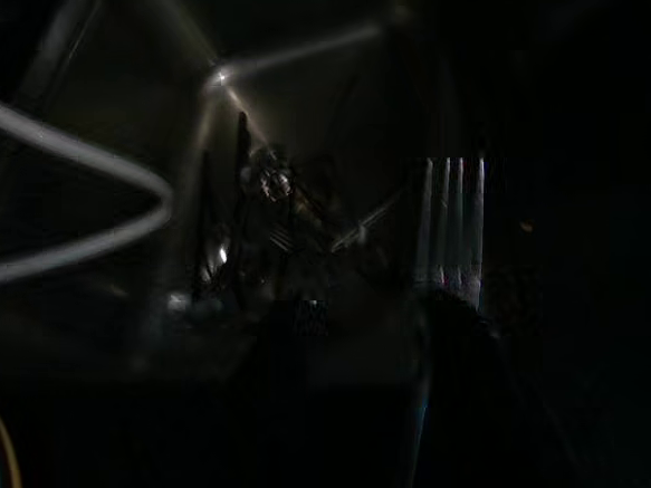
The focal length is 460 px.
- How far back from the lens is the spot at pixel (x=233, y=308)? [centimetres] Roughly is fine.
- 44 cm.
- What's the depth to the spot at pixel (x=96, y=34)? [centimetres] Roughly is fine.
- 48 cm.
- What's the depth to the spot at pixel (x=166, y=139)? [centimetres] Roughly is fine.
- 57 cm.
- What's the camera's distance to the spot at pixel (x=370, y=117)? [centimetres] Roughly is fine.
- 52 cm.
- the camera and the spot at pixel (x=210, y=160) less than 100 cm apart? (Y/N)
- Y.
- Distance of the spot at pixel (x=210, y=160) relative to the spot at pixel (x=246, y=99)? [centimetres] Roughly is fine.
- 10 cm.
